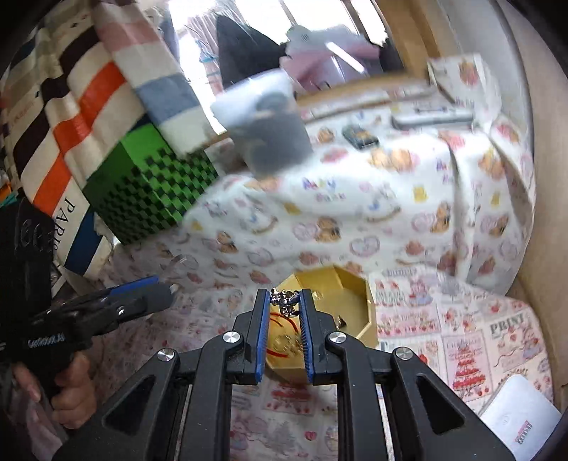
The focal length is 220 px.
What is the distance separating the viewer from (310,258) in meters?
0.268

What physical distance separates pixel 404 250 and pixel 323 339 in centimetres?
19.5

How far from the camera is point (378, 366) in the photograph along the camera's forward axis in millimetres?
66

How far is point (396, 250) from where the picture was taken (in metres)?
0.233

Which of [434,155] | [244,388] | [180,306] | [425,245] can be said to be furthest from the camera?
[180,306]

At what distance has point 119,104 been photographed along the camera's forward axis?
0.244m

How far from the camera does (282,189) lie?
0.211 m

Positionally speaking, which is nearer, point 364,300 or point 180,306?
point 364,300

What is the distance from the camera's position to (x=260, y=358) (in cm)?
7.2

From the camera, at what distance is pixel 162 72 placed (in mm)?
189

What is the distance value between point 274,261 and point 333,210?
0.111 metres

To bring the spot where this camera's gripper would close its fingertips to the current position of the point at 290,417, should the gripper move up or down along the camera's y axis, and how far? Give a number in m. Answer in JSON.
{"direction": "down", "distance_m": 0.126}

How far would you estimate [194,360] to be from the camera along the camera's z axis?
0.231ft

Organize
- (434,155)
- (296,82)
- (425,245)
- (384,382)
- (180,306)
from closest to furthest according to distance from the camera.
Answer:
(384,382)
(434,155)
(425,245)
(296,82)
(180,306)

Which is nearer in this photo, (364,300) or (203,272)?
(364,300)

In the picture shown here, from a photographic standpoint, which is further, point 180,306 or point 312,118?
point 180,306

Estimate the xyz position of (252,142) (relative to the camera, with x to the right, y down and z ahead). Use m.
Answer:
(-0.033, -0.099, 0.207)

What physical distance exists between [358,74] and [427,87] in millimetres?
131

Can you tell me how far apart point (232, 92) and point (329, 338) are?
21.3 cm

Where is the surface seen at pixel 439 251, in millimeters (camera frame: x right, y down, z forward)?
(187, 15, 214)

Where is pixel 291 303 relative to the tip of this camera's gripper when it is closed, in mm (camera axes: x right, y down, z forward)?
(3, 2, -2)

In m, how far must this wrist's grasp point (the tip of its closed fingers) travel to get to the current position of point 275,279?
0.178

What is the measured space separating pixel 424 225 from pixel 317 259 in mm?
134

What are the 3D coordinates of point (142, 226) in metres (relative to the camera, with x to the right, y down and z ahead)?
(-0.203, -0.018, 0.266)

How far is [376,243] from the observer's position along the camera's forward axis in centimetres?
23.3

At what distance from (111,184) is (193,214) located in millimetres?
132

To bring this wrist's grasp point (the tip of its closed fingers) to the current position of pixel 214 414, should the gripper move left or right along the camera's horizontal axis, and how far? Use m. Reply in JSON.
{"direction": "left", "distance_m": 0.020}
